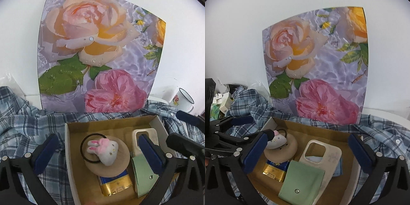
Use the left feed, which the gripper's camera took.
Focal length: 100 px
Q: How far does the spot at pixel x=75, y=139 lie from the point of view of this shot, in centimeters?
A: 18.5 cm
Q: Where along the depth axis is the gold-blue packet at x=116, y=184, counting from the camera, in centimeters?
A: 12.3 cm
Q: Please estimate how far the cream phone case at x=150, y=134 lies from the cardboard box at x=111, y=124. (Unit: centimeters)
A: 9.4 cm
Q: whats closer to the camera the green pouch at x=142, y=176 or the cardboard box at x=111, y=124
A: the green pouch
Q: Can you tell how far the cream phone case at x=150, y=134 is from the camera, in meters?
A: 0.192 m
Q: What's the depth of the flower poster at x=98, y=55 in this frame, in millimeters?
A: 180 mm
